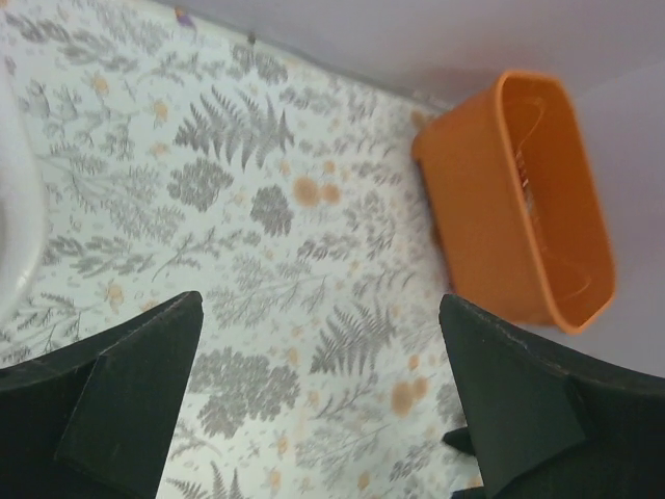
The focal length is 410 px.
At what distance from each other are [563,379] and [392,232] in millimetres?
544

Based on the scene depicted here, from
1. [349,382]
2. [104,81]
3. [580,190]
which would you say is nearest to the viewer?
[104,81]

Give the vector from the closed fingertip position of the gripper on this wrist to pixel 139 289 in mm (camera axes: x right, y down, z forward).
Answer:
(-173, 16, 235)

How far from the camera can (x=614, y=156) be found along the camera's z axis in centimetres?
71.4

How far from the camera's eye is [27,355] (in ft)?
1.06

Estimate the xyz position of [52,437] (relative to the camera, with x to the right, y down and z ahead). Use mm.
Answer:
(-47, 32, 69)

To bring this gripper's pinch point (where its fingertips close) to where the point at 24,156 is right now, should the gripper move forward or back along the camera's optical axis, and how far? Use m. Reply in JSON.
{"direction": "forward", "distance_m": 0.070}

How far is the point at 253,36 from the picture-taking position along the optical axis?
20.48 inches

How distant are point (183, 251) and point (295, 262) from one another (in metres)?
0.14

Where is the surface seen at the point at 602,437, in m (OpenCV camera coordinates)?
(0.044, 0.029, 0.063)

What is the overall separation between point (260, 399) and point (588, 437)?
0.41 meters

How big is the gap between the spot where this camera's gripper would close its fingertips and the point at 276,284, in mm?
332

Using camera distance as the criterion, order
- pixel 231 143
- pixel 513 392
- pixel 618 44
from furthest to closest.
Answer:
pixel 618 44
pixel 231 143
pixel 513 392

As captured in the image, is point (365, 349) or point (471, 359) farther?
point (365, 349)

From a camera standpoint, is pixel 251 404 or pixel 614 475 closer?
pixel 614 475

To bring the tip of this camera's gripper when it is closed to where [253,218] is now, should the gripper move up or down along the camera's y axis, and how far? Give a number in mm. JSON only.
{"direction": "up", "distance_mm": 58}

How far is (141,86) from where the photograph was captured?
0.41 metres

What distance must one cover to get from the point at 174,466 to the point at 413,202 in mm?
483

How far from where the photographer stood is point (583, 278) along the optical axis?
71.2 centimetres

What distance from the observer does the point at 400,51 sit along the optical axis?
59.2cm

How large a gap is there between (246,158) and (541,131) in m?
0.55

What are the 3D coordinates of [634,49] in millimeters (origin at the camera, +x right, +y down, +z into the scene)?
(478, -314, 622)

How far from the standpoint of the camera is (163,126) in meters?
0.42

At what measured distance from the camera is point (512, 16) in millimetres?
530

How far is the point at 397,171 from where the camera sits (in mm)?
641

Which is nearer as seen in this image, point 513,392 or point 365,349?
point 513,392

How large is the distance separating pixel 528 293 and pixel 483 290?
7.2 cm
